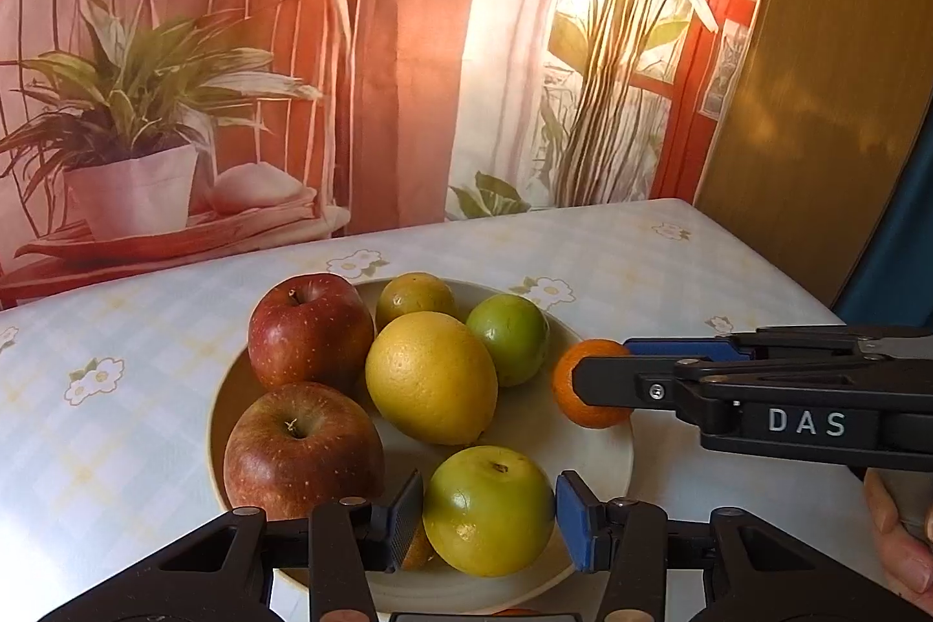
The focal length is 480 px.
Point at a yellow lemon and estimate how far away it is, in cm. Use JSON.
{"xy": [432, 384], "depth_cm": 19.4}
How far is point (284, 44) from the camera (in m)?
0.32
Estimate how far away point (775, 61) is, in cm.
47.7
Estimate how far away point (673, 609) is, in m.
0.18
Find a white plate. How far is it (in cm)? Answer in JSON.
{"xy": [529, 425], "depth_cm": 24.6}
